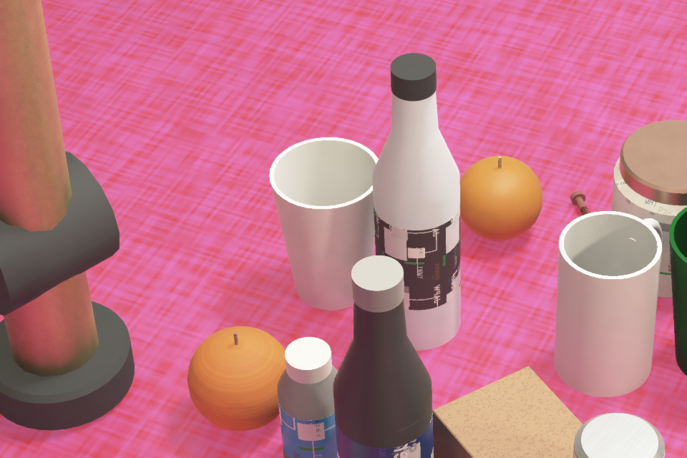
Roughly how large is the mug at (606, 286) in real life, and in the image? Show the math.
Actual size ≈ 13.0 cm
Edges: (596, 395), (613, 211)
Size in the image = sqrt((613 - 596)^2 + (395 - 211)^2) = 185 px
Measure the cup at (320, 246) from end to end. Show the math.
Actual size ≈ 12.6 cm
Edges: (318, 307), (324, 137)
Size in the image = sqrt((324 - 318)^2 + (307 - 137)^2) = 170 px
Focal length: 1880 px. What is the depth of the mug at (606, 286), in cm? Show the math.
Depth = focal length * actual size / size in the image = 1880 * 13.0 / 185 = 132.1 cm
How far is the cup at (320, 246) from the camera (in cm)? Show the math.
Depth = focal length * actual size / size in the image = 1880 * 12.6 / 170 = 139.3 cm
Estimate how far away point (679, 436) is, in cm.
128.3
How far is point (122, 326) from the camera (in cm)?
134.0
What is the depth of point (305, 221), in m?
1.325
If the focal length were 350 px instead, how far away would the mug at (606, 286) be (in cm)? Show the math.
Depth = focal length * actual size / size in the image = 350 * 13.0 / 185 = 24.6 cm
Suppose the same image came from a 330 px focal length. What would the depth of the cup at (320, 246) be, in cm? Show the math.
Depth = focal length * actual size / size in the image = 330 * 12.6 / 170 = 24.5 cm
